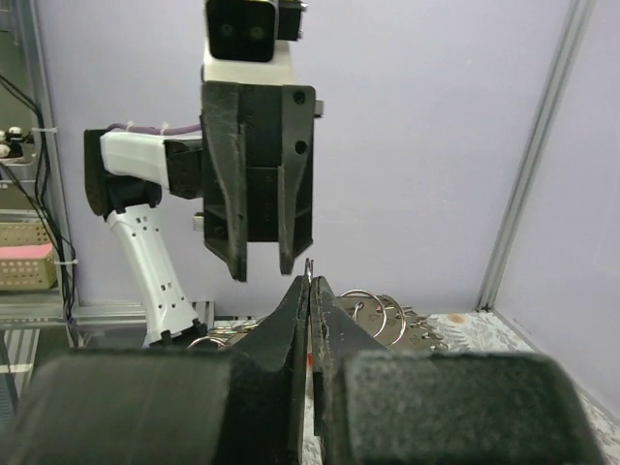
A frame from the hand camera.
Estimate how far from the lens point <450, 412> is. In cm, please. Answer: 3.1 centimeters
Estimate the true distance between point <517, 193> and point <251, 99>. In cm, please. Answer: 87.1 centimeters
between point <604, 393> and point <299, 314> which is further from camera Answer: point <604, 393>
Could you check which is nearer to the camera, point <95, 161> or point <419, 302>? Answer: point <95, 161>
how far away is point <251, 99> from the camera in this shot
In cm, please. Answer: 22.3 centimeters
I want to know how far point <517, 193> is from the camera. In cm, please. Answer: 91.2 centimeters
